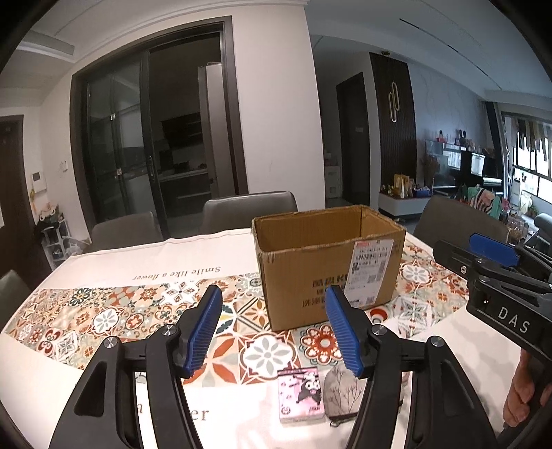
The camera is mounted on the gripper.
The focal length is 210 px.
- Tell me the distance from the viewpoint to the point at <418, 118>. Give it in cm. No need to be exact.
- 212 centimeters.
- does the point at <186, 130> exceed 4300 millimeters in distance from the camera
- No.
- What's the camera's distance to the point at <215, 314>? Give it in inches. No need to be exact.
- 4 inches.
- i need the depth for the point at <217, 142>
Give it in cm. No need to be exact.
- 152 centimeters.
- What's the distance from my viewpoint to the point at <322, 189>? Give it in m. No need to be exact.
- 1.60 meters.
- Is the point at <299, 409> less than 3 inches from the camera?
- No.
